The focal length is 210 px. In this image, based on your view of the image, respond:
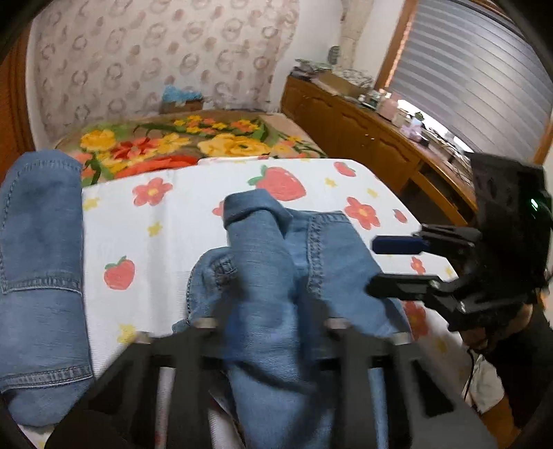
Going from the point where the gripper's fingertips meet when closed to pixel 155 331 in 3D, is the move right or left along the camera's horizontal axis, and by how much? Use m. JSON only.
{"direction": "left", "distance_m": 0.092}

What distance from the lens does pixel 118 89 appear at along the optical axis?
3.594 ft

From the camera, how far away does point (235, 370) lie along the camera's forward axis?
0.09 metres

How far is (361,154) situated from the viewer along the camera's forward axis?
1370mm

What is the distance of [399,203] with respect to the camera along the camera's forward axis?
1.246 feet

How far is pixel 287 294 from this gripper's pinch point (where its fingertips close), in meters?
0.03

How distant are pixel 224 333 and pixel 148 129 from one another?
113.2cm

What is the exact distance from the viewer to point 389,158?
3.883ft

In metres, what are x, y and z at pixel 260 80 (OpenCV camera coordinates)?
(-0.100, -1.424, 1.639)

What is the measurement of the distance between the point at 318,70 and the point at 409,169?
121.2 centimetres

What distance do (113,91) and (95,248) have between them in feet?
6.01

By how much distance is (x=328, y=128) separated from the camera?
5.134 feet

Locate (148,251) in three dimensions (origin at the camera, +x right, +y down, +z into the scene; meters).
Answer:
(-0.120, 0.019, 0.187)

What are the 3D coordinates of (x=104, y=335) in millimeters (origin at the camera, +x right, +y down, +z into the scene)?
(-137, 84, 121)

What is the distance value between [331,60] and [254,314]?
8.130 feet

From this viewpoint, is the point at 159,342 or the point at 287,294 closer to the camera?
the point at 159,342

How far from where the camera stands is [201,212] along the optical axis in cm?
24.0

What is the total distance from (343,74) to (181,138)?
60.73 inches

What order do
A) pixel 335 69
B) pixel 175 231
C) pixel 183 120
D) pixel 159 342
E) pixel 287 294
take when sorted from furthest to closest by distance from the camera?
pixel 335 69, pixel 183 120, pixel 175 231, pixel 287 294, pixel 159 342

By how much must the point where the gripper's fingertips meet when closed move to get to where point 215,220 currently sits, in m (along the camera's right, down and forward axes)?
(-0.062, -0.048, 0.107)

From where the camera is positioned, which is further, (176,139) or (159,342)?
(176,139)

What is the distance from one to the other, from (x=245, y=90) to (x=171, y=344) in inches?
83.27

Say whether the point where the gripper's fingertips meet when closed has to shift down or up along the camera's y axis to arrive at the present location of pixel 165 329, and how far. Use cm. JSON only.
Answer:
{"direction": "down", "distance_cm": 4.3}

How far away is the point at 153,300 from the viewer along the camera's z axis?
0.16m

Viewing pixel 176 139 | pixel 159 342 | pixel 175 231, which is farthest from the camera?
pixel 176 139

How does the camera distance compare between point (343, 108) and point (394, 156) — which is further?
point (343, 108)

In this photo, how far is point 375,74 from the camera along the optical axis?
136.0 cm
